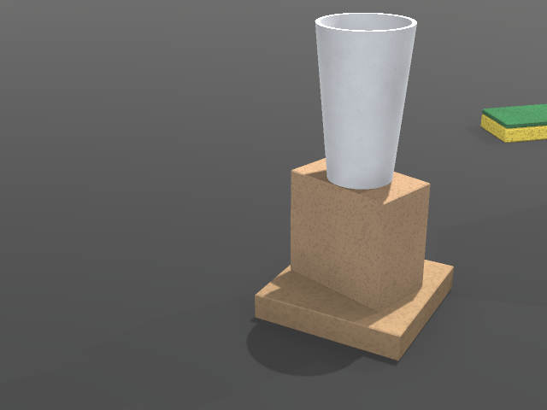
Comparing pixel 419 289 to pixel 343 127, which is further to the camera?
pixel 419 289

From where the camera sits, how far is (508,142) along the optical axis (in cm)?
93.1

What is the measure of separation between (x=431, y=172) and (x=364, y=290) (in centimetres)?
32.9

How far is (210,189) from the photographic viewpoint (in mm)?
807

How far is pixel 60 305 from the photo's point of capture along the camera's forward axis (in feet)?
1.96

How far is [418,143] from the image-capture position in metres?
0.93

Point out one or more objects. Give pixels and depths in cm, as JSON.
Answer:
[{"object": "box", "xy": [359, 235], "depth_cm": 53.6}]

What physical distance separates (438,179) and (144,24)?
99.5 centimetres

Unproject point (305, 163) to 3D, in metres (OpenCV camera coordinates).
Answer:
(0.036, -0.046, 0.874)

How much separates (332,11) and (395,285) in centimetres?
131.4

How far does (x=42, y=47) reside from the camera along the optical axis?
1442 mm

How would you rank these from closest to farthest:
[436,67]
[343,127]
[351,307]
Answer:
[343,127]
[351,307]
[436,67]

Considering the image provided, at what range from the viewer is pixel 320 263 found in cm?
57.4

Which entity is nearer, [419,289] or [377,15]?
[377,15]

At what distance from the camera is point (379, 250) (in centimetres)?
52.6

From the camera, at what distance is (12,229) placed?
722mm

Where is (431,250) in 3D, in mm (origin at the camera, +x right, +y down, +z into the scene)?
(136, 40, 675)

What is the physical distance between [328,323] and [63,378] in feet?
0.60
